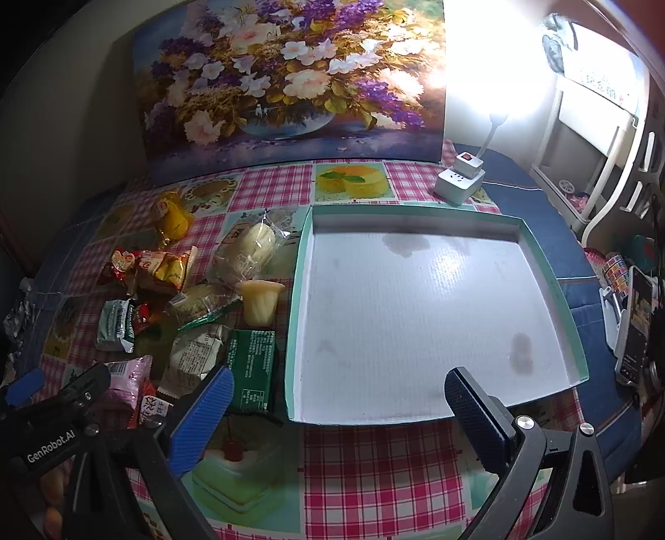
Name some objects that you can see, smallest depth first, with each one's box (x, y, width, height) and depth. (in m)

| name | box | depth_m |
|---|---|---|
| dark green snack box | [226, 329, 49, 84] | 0.194 |
| white snack packet | [158, 324, 74, 74] | 0.201 |
| plastic-wrapped bread | [236, 280, 50, 47] | 0.217 |
| plastic-wrapped bread | [212, 213, 77, 74] | 0.225 |
| yellow snack packet | [136, 246, 61, 48] | 0.242 |
| white shallow box | [285, 204, 304, 221] | 0.246 |
| white power adapter | [434, 152, 51, 53] | 0.320 |

